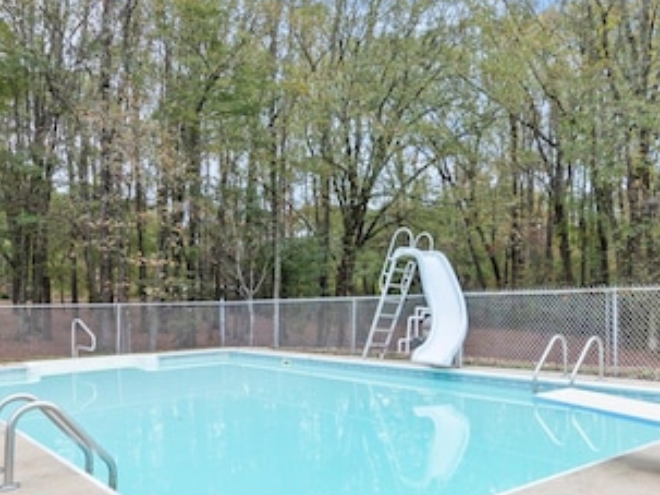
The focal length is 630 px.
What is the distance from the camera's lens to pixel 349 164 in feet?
47.0

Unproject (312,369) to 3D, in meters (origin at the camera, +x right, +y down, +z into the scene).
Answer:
(-0.25, 2.10, 10.75)

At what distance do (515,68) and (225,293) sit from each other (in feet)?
30.6

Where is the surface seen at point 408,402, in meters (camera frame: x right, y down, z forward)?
(1.01, 1.93, 7.70)

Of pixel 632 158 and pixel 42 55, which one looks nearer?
pixel 632 158

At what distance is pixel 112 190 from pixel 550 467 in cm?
1151

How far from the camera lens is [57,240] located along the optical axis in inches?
740

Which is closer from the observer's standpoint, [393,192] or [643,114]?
[643,114]

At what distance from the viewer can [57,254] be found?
2126cm

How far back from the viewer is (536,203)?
661 inches

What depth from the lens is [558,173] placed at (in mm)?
14325

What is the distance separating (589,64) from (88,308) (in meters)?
10.3

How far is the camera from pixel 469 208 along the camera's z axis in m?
16.8

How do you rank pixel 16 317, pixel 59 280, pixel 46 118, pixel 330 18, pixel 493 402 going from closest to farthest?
pixel 493 402
pixel 16 317
pixel 330 18
pixel 46 118
pixel 59 280

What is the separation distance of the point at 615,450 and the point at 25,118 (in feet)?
56.8

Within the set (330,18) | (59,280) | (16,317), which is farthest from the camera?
(59,280)

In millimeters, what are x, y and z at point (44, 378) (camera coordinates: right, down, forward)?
(-4456, 2078, 10321)

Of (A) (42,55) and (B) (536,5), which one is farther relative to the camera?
(A) (42,55)

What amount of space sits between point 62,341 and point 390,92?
329 inches

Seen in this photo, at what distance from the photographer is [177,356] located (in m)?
12.3

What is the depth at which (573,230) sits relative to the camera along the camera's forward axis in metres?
15.8

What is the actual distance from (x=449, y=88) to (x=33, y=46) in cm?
987

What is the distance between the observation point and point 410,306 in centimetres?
1114
